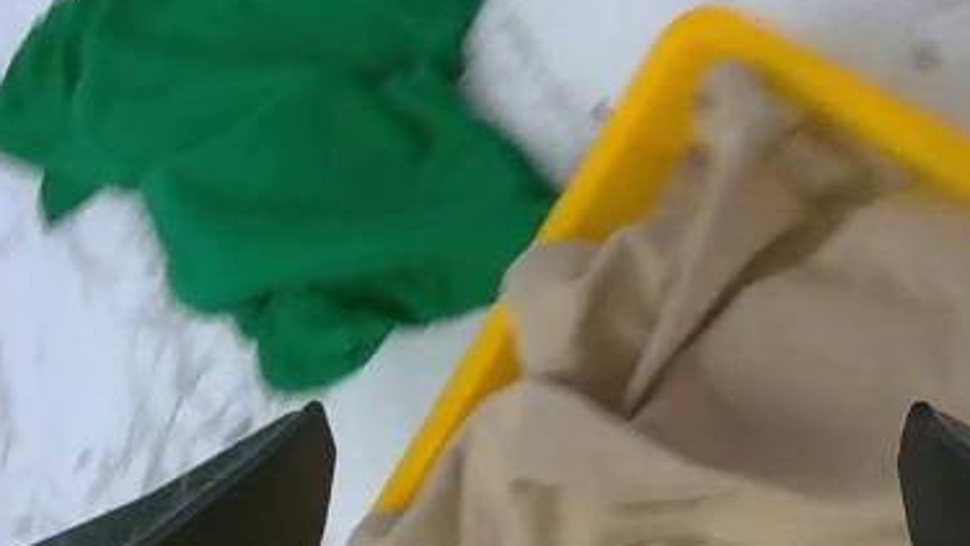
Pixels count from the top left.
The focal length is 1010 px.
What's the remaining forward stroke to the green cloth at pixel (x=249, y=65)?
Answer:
29.1 cm.
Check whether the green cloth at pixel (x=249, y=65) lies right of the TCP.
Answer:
No
